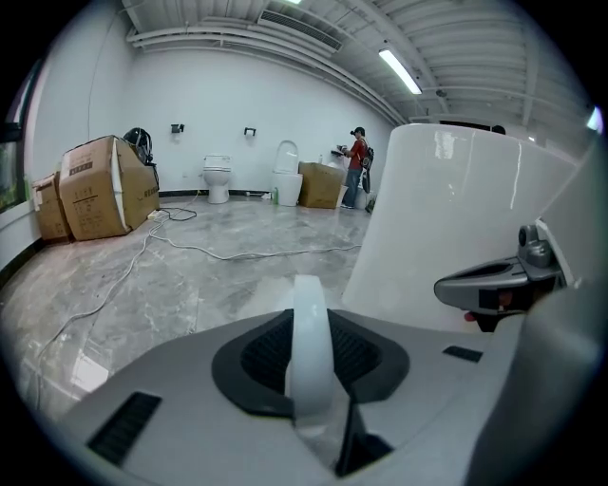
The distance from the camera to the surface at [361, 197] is 2614 millimetres.
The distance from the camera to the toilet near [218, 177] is 1374 millimetres.
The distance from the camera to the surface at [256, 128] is 1849 millimetres.
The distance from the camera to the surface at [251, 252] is 694 millimetres.
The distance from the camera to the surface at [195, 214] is 1098 millimetres.
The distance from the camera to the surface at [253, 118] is 1751 millimetres.
